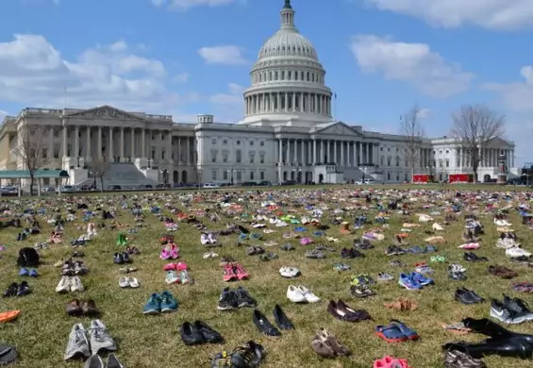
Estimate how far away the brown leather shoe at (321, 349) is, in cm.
791.4
